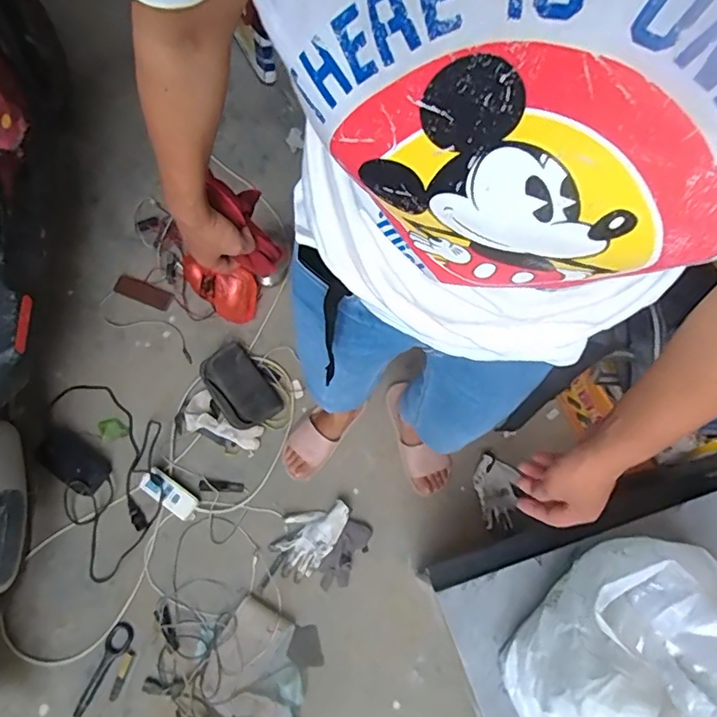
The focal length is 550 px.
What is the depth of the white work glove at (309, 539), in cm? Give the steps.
Endpoints: (342, 499), (296, 581)
Physical size ≈ 20.6 cm
Size in the image = √((342 − 296)² + (581 − 499)²) = 94 px
Distance = focal length × physical size ÷ size in the image = 550 × 20.6 ÷ 94 = 120.5 cm
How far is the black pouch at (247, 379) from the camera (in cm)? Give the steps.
Endpoints: (216, 350), (264, 423)
Physical size ≈ 20.9 cm
Size in the image = √((264 − 216)² + (423 − 350)²) = 87 px
Distance = focal length × physical size ÷ size in the image = 550 × 20.9 ÷ 87 = 132.1 cm
